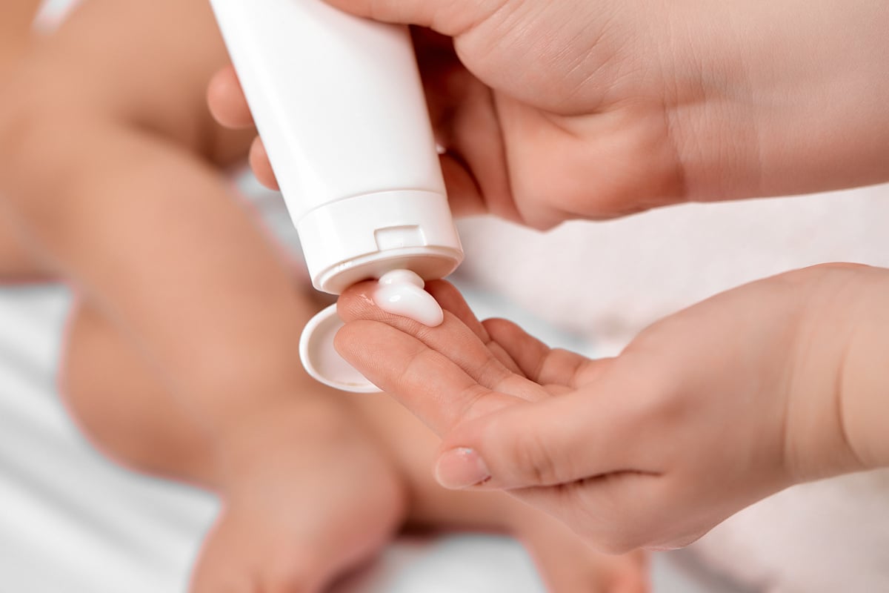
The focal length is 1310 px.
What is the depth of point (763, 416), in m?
0.28
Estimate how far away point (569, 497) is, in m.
0.30
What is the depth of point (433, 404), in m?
0.30
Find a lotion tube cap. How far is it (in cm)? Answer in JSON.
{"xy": [378, 237], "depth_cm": 32.3}
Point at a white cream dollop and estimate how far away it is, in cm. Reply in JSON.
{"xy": [407, 298], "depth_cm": 32.2}
